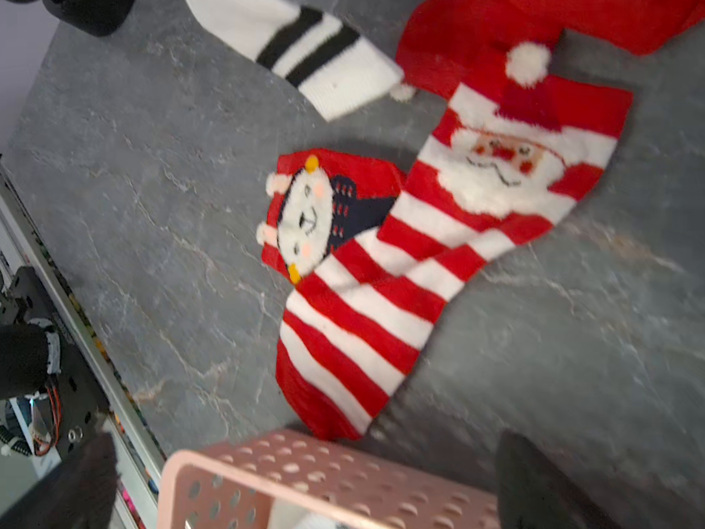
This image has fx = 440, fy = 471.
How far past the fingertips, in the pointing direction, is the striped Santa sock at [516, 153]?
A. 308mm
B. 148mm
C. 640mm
B

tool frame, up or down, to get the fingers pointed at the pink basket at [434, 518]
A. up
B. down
B

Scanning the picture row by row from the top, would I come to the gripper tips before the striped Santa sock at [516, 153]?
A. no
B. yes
A

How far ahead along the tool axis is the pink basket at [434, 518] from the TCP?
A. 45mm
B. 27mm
A

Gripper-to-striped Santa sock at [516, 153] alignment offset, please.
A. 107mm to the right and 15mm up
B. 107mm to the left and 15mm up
A

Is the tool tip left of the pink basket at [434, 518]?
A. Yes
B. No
A

